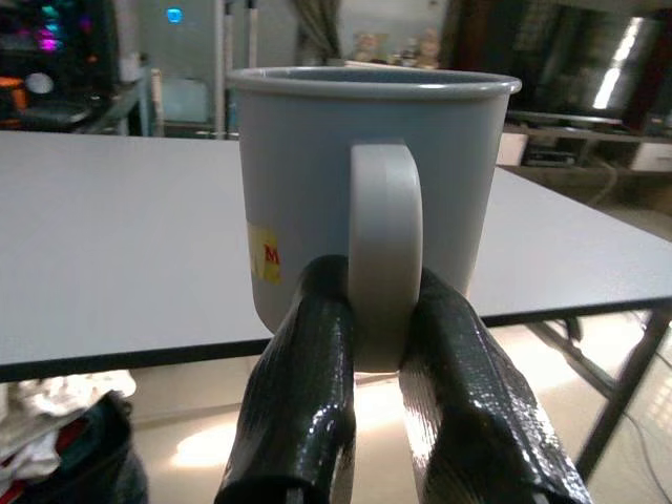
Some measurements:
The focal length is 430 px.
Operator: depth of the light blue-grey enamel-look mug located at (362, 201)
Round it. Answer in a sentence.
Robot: From the viewpoint of this photo, the light blue-grey enamel-look mug located at (362, 201) is 7 cm away.
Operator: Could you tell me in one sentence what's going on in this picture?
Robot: A gripper with two dark, shiny fingers is holding a grey mug by its handle beside a white table in a room.
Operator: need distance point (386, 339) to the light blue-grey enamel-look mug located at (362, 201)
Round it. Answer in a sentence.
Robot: Measured point to point, point (386, 339) and the light blue-grey enamel-look mug located at (362, 201) are 3 cm apart.
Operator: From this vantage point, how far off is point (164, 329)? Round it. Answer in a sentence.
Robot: Judging by eye, point (164, 329) is 30 cm from the camera.
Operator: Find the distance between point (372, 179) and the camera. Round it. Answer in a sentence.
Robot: From the viewpoint of this photo, point (372, 179) is 8 cm away.
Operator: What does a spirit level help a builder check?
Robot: Whether a surface is level or plumb
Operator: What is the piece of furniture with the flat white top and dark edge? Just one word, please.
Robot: Table
